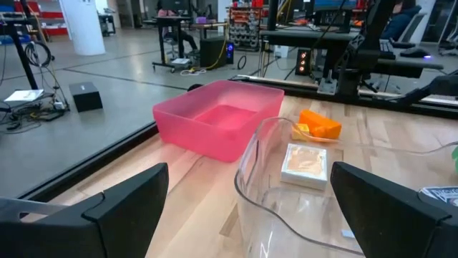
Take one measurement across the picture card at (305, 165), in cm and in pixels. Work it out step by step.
True size ≈ 6.5 cm
Edges: (283, 161), (327, 170)
Apparent size = √((327 − 283)² + (170 − 161)²) = 45 px
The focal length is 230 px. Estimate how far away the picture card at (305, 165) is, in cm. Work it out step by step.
Distance from the camera = focal length × true size ÷ apparent size = 230 × 6.5 ÷ 45 = 33.2 cm
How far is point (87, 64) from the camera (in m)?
4.412
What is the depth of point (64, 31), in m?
5.123
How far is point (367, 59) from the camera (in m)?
0.586
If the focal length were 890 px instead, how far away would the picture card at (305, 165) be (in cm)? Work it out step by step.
Distance from the camera = focal length × true size ÷ apparent size = 890 × 6.5 ÷ 45 = 128.6 cm
